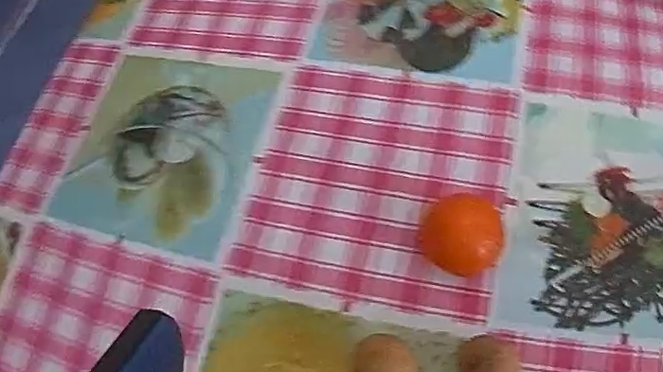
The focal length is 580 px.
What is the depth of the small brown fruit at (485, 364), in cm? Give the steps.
True size ≈ 2.4 cm
Edges: (456, 364), (519, 364)
Apparent size = 519 - 456 = 63 px
Distance = focal length * true size / apparent size = 580 * 2.4 / 63 = 22.1 cm
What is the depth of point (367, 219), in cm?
26.6
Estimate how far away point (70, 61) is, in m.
0.327
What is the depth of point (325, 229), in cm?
26.3
